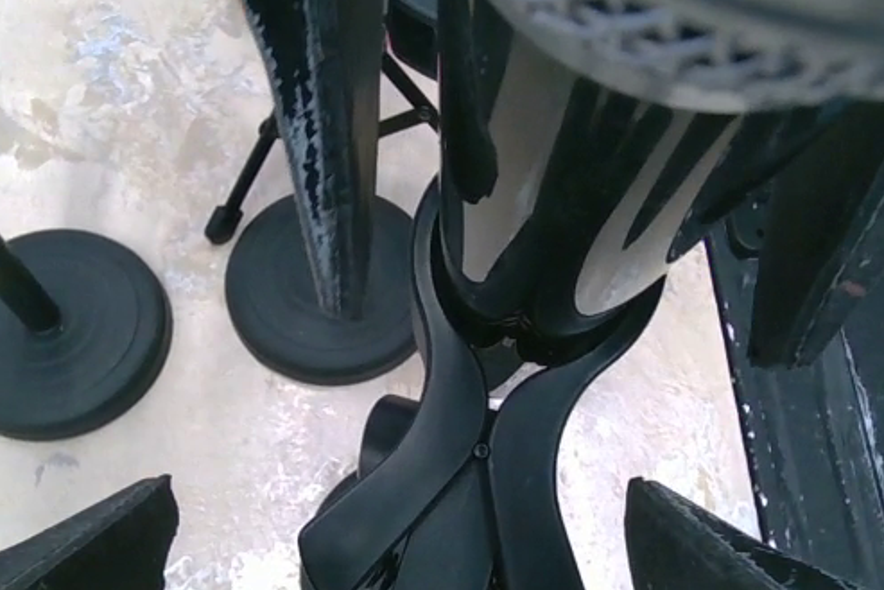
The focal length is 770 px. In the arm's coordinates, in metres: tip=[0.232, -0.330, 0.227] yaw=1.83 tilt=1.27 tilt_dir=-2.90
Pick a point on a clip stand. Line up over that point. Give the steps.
Clip stand: at (51, 330)
Where the gripper would land: (398, 500)
Error right in the picture ≈ -0.168 m
Error up in the picture ≈ 0.131 m
Picture right, in the arm's axes = (cos(yaw), sin(yaw)) = (cos(1.83), sin(1.83)) = (-0.256, 0.967)
Picture up, in the arm's axes = (-sin(yaw), cos(yaw)) = (-0.967, -0.256)
Move = error right · picture right + error up · picture up = -0.168 · (-0.256, 0.967) + 0.131 · (-0.967, -0.256) = (-0.084, -0.196) m
Target = tip + move = (0.232, -0.330) + (-0.084, -0.196) = (0.148, -0.526) m
Length of the move = √((-0.084)² + (-0.196)²) = 0.213 m
Lined up before moving (within 0.02 m)? 0.213 ≥ 0.02, so no
